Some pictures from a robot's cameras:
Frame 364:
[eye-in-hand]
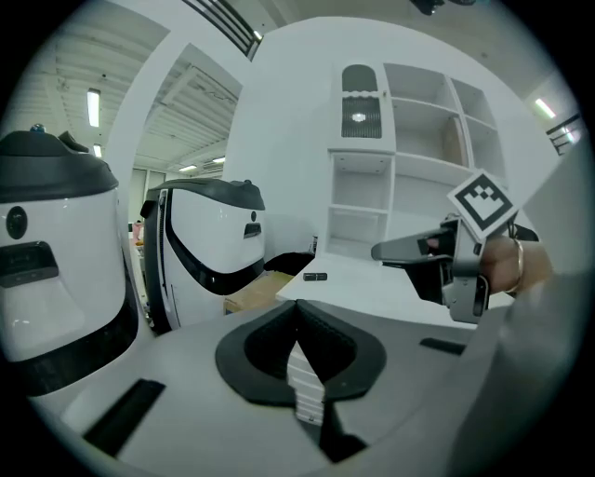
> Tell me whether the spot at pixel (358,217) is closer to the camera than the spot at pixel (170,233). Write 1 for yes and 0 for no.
0
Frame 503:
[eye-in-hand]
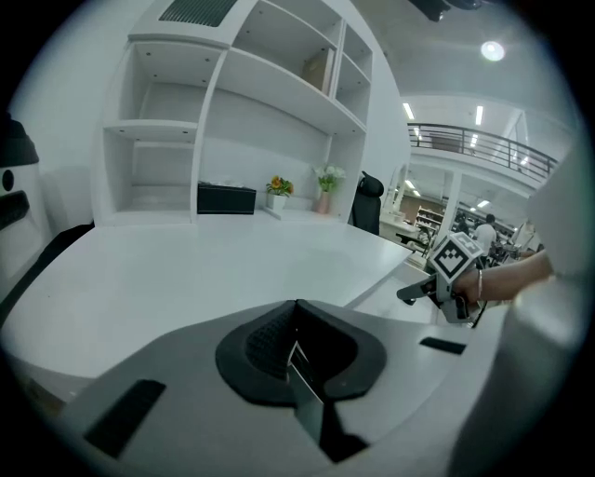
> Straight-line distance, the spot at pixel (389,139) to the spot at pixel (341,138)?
968mm
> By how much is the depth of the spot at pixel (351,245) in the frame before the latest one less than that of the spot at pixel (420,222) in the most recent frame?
2913mm
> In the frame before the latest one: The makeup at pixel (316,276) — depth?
407mm
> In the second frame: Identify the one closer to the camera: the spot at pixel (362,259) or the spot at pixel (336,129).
the spot at pixel (362,259)
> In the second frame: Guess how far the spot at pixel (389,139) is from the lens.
1159mm
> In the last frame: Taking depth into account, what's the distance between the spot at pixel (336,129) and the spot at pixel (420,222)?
4959mm
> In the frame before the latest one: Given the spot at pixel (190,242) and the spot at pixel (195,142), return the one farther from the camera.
the spot at pixel (195,142)
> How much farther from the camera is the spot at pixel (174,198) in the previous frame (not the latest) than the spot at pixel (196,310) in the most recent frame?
353mm
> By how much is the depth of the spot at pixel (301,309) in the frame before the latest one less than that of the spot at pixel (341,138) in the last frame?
614mm
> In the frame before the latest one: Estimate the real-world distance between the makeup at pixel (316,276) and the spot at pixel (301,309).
326mm
